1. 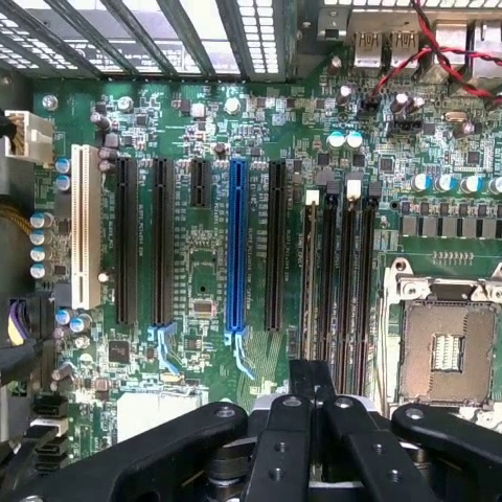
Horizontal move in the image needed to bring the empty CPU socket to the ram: left.
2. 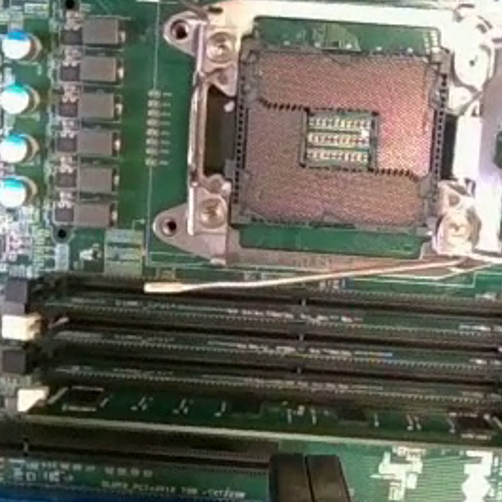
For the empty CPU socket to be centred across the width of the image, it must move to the left.
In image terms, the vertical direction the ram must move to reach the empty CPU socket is up.
